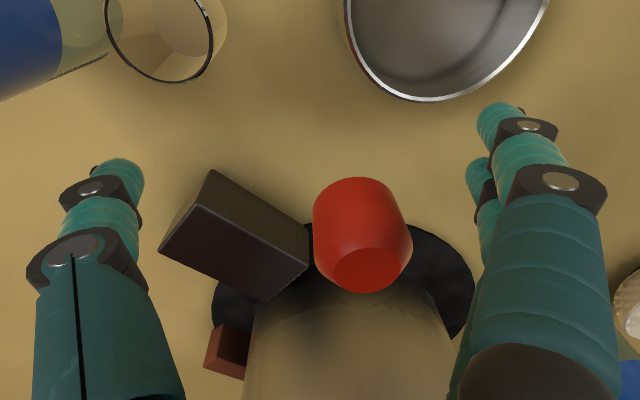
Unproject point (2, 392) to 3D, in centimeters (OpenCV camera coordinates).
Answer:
(-44.0, 26.7, 43.4)

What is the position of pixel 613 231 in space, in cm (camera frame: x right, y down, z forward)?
(28.8, 3.1, 30.7)

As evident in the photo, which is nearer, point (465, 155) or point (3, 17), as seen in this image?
point (3, 17)

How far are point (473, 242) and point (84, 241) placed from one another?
1.022ft

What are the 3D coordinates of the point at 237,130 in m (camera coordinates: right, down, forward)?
(-0.060, -0.051, 0.229)

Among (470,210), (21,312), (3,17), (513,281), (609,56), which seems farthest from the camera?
(21,312)

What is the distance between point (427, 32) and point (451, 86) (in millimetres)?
37

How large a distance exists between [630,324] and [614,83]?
0.293 metres

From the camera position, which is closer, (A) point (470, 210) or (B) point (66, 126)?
(B) point (66, 126)

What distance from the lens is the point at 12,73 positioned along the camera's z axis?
118mm

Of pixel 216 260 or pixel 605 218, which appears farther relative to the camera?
pixel 605 218

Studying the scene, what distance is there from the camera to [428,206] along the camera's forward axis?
278 mm

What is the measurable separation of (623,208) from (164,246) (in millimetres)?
400

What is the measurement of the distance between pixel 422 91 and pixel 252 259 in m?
0.167

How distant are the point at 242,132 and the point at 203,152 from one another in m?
0.035

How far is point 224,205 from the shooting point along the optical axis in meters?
0.224

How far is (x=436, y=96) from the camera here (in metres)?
0.183

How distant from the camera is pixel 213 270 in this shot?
0.244 m

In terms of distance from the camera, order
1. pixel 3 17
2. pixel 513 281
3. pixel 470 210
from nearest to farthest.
1. pixel 513 281
2. pixel 3 17
3. pixel 470 210

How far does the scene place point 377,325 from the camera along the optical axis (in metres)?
0.246

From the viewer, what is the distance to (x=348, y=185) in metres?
0.145

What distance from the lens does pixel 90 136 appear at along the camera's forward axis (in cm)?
22.6

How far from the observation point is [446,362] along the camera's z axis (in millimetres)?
245
